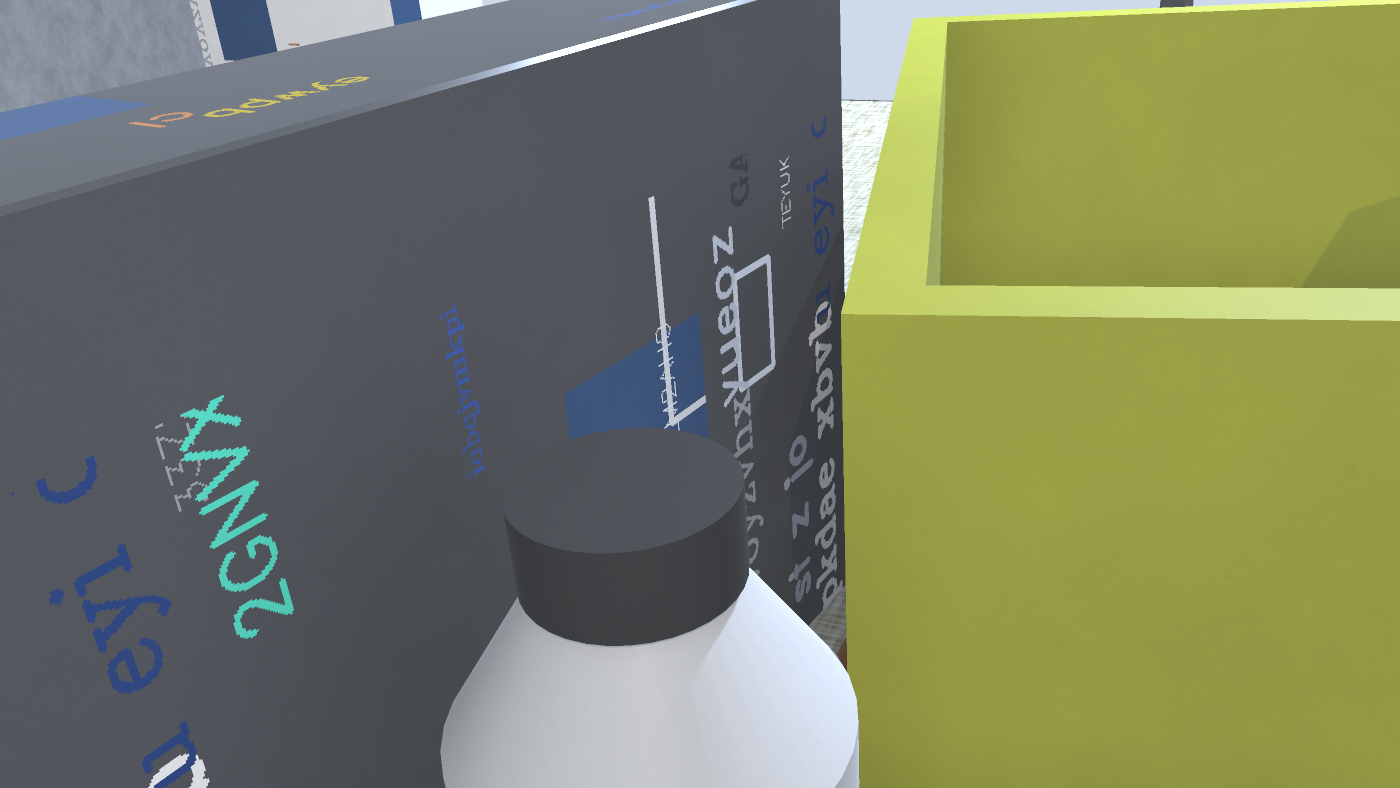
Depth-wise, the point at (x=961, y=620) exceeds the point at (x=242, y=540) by 54 mm.
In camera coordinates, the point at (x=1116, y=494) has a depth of 188 mm.
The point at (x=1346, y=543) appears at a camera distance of 184 mm.
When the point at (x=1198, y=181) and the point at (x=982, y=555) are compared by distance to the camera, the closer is the point at (x=982, y=555).
